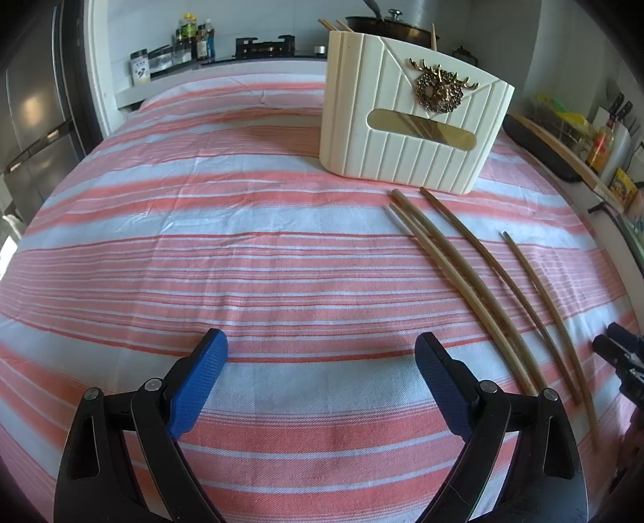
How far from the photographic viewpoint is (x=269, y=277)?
138 mm

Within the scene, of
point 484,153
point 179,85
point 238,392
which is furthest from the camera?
point 179,85

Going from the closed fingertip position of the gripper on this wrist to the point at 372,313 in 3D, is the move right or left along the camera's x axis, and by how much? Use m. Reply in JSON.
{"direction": "right", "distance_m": 0.028}

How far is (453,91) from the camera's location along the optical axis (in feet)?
0.427

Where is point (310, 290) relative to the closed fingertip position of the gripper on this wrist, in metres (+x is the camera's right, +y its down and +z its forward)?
(-0.005, -0.022, 0.004)

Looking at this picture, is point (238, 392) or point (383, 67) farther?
point (383, 67)

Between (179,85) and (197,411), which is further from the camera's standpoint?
(179,85)

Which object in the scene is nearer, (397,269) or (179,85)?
(397,269)

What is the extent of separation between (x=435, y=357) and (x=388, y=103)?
168 mm

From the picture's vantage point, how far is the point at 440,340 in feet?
0.392

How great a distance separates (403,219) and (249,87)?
464 millimetres

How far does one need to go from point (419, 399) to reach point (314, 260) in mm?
97

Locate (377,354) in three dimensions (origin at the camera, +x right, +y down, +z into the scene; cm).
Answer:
(2.8, 4.3, 11.5)

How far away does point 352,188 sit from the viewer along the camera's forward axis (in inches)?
7.61

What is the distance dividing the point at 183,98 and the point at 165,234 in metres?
0.452

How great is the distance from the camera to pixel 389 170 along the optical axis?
196mm

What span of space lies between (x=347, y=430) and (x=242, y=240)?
0.124 m

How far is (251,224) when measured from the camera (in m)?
0.162

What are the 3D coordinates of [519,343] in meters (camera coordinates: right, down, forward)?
(0.129, 0.050, 0.116)

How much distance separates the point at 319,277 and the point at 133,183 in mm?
214

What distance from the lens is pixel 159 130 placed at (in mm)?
276

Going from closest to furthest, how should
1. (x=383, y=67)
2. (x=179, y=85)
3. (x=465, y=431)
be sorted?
(x=465, y=431) → (x=383, y=67) → (x=179, y=85)

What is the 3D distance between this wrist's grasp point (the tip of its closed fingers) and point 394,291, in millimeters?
48

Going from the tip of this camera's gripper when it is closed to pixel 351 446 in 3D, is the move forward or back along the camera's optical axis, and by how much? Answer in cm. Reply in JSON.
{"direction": "back", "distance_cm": 4.4}

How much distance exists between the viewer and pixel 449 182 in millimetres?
199

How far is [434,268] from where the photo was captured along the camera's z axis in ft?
0.494

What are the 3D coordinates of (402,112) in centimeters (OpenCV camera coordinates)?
(6.2, -11.6, 15.3)
